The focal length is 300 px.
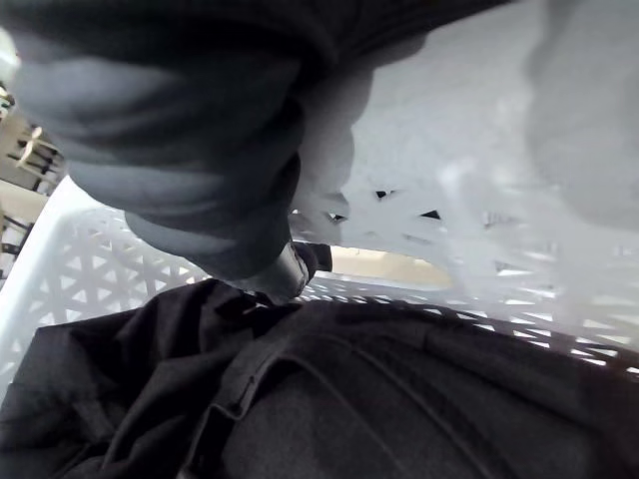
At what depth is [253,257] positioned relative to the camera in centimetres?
7.6

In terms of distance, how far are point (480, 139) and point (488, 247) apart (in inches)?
1.37

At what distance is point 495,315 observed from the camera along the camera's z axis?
0.11m

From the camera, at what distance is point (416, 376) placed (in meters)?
0.13

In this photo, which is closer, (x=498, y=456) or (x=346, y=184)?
(x=346, y=184)

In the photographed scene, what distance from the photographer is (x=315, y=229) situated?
3.96 inches

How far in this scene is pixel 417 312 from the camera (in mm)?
133

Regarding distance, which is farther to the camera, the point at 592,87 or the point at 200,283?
the point at 200,283

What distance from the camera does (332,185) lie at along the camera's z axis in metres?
0.08

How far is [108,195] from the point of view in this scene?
0.06m

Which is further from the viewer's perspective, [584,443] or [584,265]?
[584,443]

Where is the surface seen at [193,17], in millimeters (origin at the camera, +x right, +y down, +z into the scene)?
(-14, -28, 36)

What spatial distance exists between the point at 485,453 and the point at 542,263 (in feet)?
0.23

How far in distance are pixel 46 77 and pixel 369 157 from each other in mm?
59

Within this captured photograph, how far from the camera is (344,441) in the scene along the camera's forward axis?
0.11 meters

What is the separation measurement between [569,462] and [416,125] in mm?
119

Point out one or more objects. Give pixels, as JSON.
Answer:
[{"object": "black garment", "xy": [299, 400]}]

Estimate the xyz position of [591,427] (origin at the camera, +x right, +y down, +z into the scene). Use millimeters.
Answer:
(97, 62, 103)
